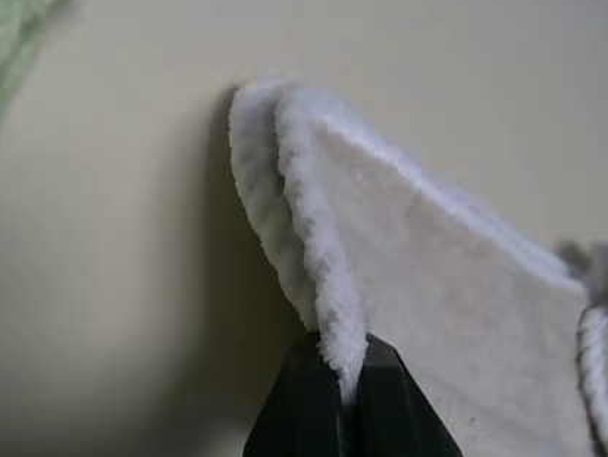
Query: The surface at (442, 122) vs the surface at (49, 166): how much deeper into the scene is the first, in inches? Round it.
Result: 5 inches
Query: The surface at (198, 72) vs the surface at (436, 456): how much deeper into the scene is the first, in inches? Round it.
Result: 4 inches
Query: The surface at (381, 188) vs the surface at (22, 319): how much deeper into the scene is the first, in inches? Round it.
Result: 2 inches
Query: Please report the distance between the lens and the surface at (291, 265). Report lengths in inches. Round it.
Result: 5 inches
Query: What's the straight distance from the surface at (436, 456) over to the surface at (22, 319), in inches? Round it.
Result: 4 inches
